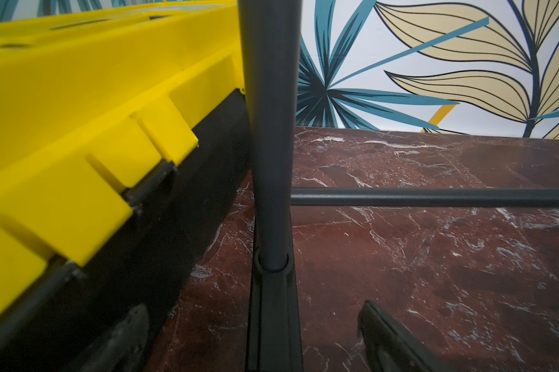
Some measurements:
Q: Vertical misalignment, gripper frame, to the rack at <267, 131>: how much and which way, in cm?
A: Around 6.8 cm up, I think.
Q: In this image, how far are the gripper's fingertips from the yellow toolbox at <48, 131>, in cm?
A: 9.7 cm.
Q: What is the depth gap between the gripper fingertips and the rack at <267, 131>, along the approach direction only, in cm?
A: Still 2.9 cm.
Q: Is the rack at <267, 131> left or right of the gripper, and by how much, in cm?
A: 0.6 cm right, roughly.
